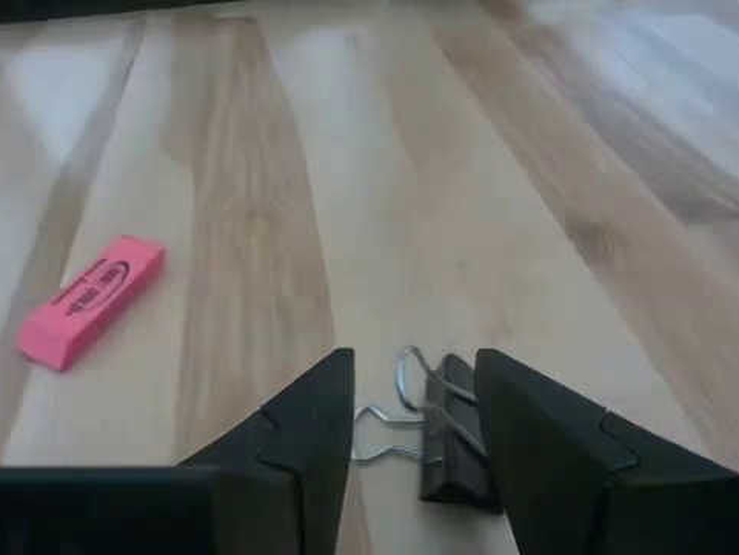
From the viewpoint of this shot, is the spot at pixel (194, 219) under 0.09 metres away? No
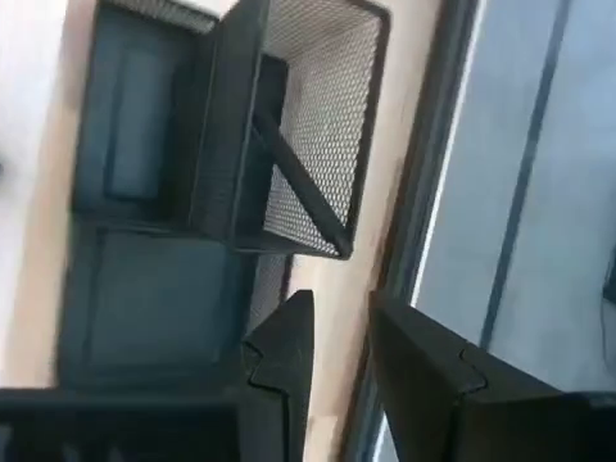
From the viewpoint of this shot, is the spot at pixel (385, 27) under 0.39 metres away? Yes
